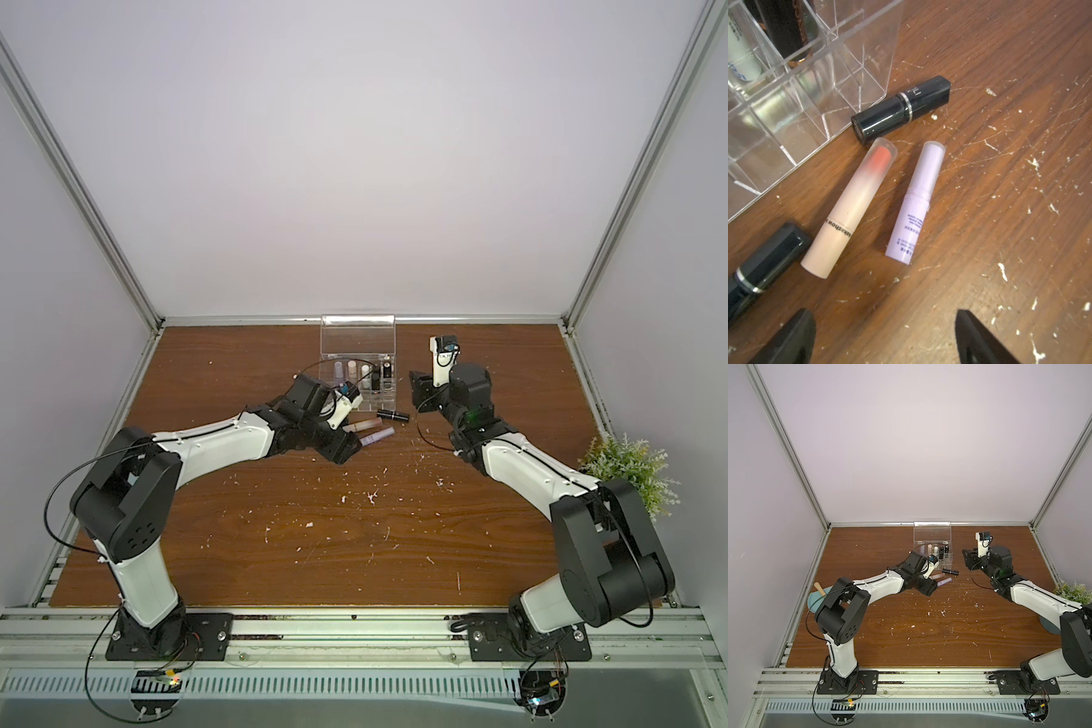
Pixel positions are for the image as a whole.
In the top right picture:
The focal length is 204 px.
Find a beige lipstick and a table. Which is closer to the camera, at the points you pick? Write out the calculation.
Beige lipstick: pixel (849, 208), depth ≈ 12.9 cm
Table: pixel (1031, 94), depth ≈ 19.0 cm
Depths: 12.9 < 19.0
Closer to the camera: beige lipstick
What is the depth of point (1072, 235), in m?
0.17
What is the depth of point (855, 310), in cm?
13.5
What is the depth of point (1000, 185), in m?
0.17
